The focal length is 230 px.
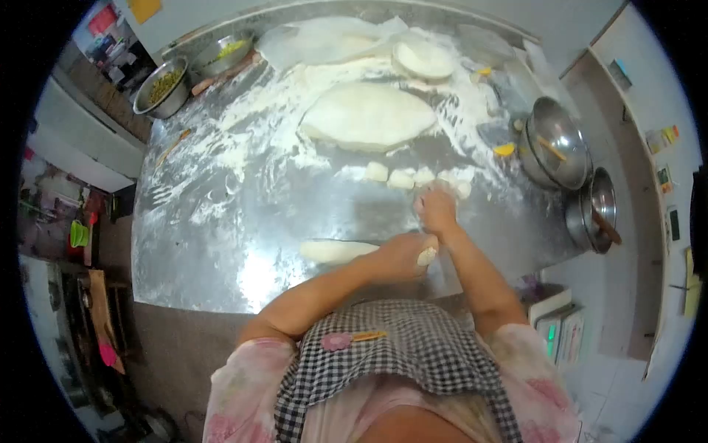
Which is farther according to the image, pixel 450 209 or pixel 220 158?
pixel 220 158

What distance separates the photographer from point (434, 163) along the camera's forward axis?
0.563 metres

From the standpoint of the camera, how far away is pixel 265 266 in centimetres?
49.9

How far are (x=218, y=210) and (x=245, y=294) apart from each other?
0.229 meters

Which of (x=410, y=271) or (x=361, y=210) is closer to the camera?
(x=410, y=271)

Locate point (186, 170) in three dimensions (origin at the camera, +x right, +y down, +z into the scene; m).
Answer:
(-0.537, -0.162, 0.526)

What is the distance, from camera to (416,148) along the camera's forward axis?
57.0 centimetres

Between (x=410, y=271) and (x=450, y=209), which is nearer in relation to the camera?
(x=410, y=271)

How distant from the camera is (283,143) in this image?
21.74 inches

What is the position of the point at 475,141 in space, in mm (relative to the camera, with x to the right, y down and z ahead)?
(333, -241, 582)

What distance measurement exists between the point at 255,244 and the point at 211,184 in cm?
22.6

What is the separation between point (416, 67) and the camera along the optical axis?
56.5cm

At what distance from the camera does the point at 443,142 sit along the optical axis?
57.8 cm

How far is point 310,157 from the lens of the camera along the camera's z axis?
548mm

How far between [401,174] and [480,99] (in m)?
0.438

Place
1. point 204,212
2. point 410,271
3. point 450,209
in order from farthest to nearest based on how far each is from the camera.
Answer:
1. point 204,212
2. point 450,209
3. point 410,271

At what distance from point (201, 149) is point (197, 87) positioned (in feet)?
1.093

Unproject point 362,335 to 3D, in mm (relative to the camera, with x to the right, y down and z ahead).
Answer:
(-1, 137, 254)

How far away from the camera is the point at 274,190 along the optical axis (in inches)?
20.81

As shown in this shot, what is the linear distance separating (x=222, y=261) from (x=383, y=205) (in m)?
0.430

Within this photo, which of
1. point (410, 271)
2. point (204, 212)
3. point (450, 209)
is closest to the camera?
point (410, 271)

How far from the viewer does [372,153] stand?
56.2 cm

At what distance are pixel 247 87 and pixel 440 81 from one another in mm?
643
